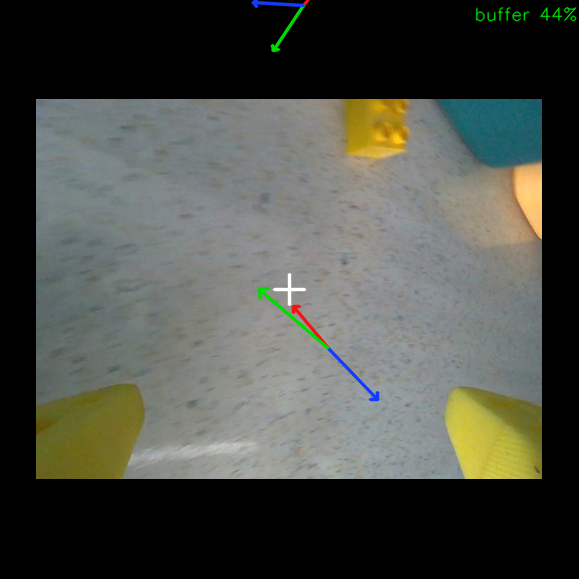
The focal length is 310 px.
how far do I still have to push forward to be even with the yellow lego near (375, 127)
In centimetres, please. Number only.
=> 12.0
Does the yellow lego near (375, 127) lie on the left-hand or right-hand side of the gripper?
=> right
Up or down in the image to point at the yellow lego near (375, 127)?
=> up
